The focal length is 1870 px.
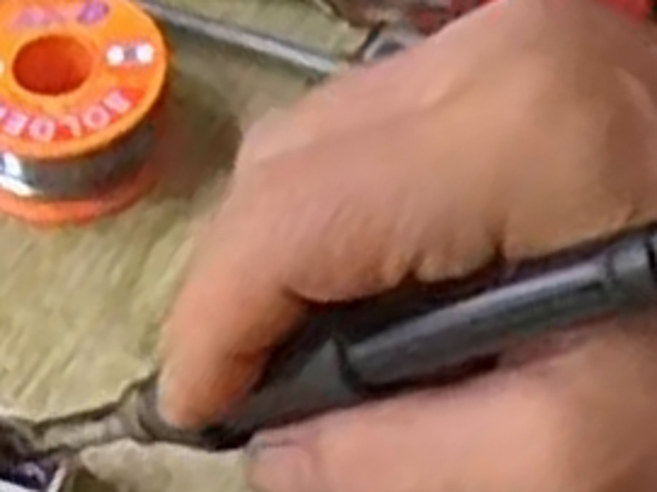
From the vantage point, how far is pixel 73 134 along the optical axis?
0.44 metres

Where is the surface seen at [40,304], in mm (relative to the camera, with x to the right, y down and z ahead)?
(-69, 14, 441)

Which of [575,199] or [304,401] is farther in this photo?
[304,401]

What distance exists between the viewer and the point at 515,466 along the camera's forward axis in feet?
0.97

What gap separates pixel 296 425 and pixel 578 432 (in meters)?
0.06

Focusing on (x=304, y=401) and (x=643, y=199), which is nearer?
(x=643, y=199)

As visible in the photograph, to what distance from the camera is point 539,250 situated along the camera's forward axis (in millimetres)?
285

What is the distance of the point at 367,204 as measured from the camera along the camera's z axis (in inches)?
11.43

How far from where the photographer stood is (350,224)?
0.956 ft

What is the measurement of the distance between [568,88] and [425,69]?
0.03m

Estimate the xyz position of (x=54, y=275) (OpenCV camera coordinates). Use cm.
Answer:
(-6.6, 0.7, 44.7)

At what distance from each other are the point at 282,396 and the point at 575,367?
5.6 cm

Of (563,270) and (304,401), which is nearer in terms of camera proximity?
(563,270)

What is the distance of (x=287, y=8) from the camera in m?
0.49

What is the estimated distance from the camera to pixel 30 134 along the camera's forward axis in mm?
436

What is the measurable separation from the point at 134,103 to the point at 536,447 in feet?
0.59

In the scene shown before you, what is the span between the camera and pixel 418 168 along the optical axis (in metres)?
0.29

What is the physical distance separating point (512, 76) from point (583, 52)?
0.01m

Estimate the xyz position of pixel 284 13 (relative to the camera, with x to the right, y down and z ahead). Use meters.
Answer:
(-0.012, -0.061, 0.494)

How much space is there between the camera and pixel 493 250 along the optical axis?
0.947 feet

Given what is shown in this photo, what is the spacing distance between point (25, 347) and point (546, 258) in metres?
0.18
